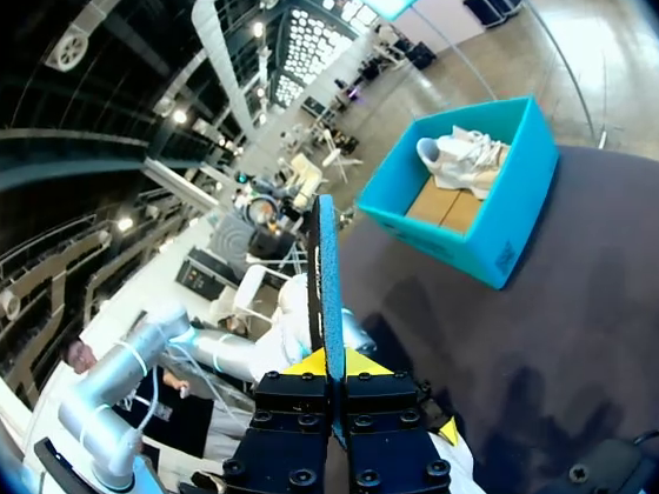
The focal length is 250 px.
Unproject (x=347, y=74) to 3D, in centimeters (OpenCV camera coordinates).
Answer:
(45.4, -474.3, 560.4)

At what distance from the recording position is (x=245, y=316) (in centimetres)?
392.1

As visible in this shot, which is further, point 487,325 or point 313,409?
point 487,325

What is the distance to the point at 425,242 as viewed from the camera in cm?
42.1

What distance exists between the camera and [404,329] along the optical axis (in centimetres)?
44.6

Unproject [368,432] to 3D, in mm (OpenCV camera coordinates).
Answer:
(12, 57, 61)

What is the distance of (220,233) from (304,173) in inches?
50.63

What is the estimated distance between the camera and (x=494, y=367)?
0.259m

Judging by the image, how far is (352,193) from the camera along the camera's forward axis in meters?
3.376

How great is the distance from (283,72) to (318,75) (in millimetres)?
1216

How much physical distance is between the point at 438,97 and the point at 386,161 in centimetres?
321.7

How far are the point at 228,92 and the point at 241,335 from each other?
638.0cm

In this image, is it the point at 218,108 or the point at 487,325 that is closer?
the point at 487,325

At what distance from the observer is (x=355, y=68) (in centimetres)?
548.2

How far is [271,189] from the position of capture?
3213mm

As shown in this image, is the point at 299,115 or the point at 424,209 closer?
the point at 424,209

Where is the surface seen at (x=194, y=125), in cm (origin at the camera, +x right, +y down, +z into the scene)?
(-401.9, -365.4, 595.4)

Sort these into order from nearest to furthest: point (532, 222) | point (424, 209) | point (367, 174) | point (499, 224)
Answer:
point (499, 224) → point (532, 222) → point (424, 209) → point (367, 174)

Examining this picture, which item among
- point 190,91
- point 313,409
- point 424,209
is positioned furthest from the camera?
point 190,91

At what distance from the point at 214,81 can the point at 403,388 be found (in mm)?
7857

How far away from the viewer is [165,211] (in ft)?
20.819

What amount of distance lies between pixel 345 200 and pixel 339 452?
3.258 m

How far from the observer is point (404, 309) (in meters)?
0.476
